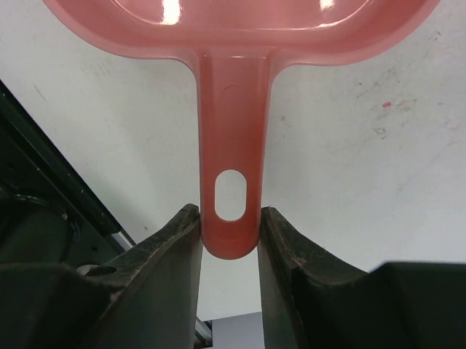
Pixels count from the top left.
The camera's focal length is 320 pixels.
how long the handle in real life
A rough figure will do. Tell me briefly.
Answer: 0.08 meters, roughly.
Give me the range from the camera to the pink dustpan. A rough figure will do. Tell me briefly.
Answer: 0.13 meters from the camera.
Does the width of the handle exceed 0.042 meters?
Answer: no
